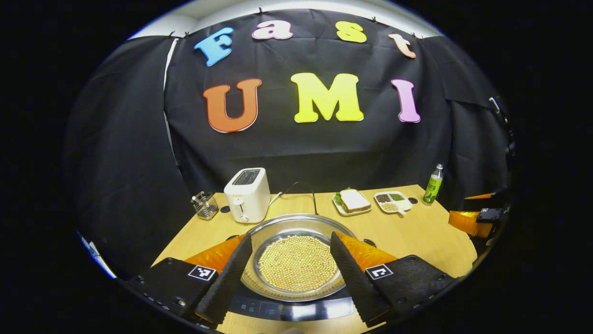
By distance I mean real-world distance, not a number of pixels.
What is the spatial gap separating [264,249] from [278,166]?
1.566ft

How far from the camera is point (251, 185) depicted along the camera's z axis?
488 mm

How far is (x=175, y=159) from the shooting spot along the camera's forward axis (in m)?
0.65

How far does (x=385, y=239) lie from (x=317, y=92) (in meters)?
0.71

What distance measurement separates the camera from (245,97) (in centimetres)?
62.5

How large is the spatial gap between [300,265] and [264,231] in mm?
139

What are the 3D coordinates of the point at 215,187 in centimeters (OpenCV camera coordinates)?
(-46.9, 13.2, 79.0)

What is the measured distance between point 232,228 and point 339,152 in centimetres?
59.8

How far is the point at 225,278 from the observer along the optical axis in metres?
0.06

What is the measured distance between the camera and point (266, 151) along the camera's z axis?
0.72 m

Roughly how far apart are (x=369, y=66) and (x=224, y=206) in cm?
105.0

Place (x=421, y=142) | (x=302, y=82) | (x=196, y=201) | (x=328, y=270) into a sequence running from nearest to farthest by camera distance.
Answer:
1. (x=328, y=270)
2. (x=196, y=201)
3. (x=302, y=82)
4. (x=421, y=142)

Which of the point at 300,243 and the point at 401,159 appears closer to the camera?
the point at 300,243

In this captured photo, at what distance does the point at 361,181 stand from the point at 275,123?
22.03 inches

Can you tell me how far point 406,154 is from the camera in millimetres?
716

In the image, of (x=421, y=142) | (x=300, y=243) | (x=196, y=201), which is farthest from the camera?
(x=421, y=142)

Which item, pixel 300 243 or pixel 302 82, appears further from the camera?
pixel 302 82

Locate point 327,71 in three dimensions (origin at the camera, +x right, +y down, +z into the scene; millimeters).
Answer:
(151, -514, 589)

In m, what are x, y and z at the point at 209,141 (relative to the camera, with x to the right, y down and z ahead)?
(-0.443, -0.151, 0.685)

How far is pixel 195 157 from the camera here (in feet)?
2.34

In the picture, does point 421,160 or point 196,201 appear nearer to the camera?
point 196,201

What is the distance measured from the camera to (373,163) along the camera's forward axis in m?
0.74

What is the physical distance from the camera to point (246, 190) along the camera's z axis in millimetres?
461
